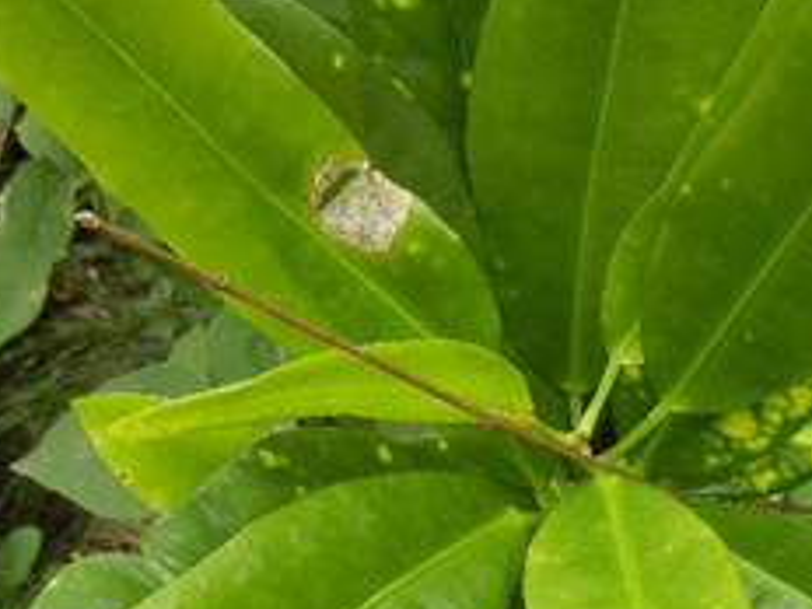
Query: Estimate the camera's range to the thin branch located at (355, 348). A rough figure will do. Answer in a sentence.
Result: In camera coordinates, the thin branch located at (355, 348) has a depth of 0.38 m.
